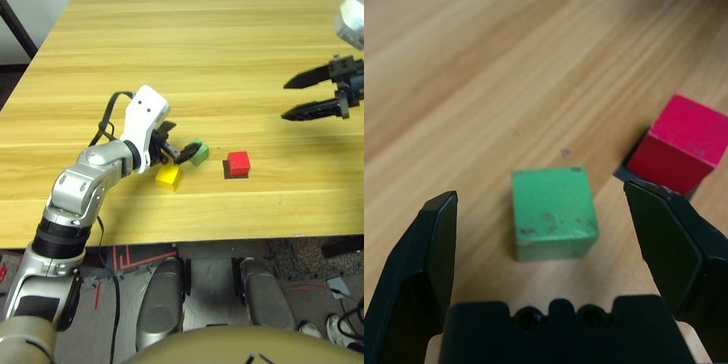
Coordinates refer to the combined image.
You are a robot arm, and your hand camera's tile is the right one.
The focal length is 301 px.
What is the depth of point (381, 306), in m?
0.069
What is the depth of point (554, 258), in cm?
17.1
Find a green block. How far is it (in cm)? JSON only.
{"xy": [554, 213], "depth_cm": 14.5}
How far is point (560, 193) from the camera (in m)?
0.150
